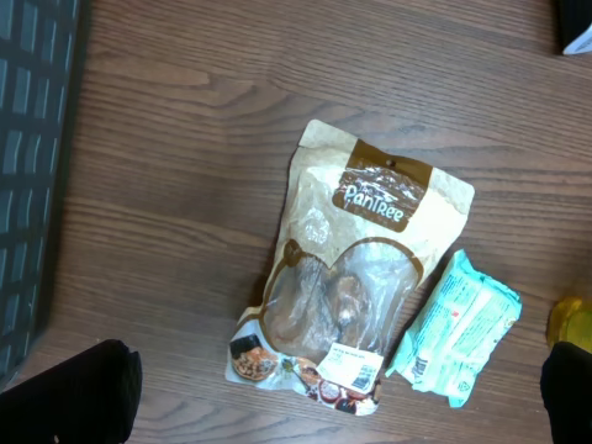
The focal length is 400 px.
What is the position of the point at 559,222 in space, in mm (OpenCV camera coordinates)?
(243, 0, 348)

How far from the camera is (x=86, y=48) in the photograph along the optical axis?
0.339 m

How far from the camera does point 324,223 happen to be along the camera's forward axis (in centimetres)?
32.5

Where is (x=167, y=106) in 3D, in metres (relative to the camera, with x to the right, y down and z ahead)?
(-0.106, -0.096, 0.342)

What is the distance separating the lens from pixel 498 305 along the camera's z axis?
1.052 feet

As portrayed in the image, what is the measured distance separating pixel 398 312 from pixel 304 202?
12.7 cm

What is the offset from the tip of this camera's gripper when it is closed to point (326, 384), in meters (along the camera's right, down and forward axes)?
(0.019, 0.103, 0.240)

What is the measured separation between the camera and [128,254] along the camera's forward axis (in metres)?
0.354

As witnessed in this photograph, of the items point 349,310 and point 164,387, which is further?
point 164,387

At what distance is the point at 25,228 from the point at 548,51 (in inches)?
17.17

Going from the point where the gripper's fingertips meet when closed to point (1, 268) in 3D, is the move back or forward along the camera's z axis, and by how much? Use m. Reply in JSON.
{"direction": "forward", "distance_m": 0.167}

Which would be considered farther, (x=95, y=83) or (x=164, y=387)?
(x=164, y=387)

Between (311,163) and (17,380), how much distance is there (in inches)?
12.48

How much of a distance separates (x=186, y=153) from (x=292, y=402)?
0.789 ft

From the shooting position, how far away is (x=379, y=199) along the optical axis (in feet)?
1.086

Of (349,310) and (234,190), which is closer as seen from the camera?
(349,310)

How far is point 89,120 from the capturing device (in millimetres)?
344

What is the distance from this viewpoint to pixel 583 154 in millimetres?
343

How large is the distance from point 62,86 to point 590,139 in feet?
1.423

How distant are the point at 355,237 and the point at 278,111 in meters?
0.125

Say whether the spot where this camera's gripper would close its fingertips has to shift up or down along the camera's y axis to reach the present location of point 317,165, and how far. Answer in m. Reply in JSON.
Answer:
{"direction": "up", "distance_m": 0.080}

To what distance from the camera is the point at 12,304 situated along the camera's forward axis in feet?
0.934

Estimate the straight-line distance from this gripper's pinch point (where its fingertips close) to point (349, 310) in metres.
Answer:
0.238

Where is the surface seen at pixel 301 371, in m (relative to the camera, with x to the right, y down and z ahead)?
(0.005, 0.126, 0.336)

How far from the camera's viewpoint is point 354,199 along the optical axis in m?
0.331
